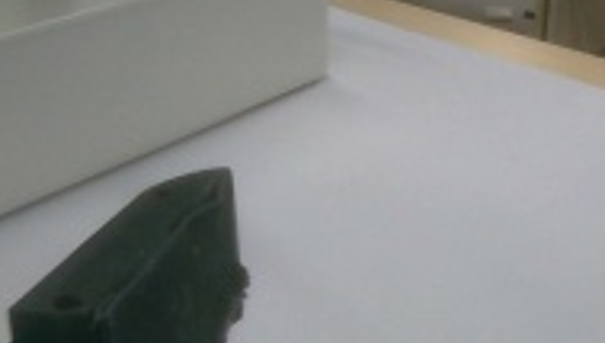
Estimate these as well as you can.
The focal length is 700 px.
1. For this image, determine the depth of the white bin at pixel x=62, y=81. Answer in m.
0.381
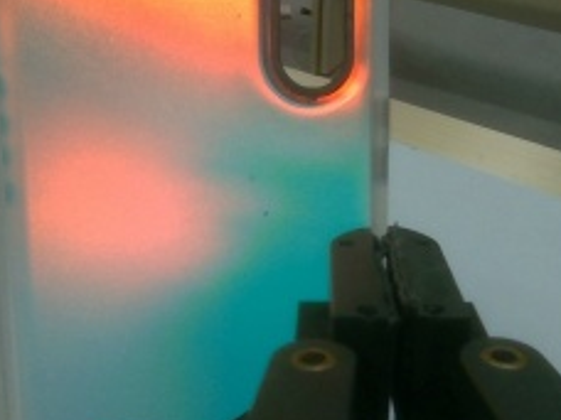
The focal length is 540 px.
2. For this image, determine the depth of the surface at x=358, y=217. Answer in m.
0.140
